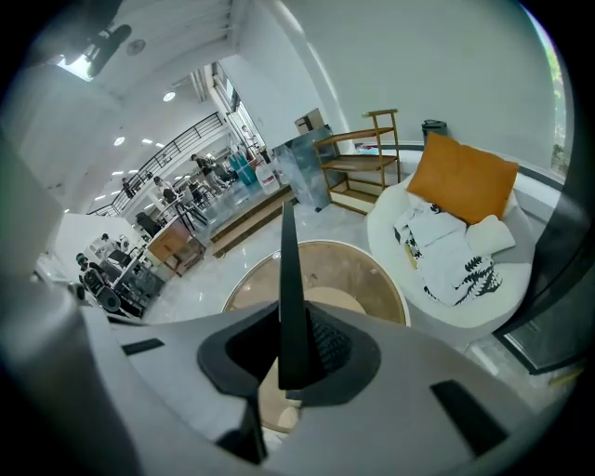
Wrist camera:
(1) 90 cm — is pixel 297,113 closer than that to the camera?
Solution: No
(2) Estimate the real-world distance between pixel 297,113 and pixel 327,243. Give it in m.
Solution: Approx. 1.817 m
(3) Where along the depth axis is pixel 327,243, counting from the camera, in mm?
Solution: Approx. 528 mm
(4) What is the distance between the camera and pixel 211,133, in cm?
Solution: Approx. 527.7 cm
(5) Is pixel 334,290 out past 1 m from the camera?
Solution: No
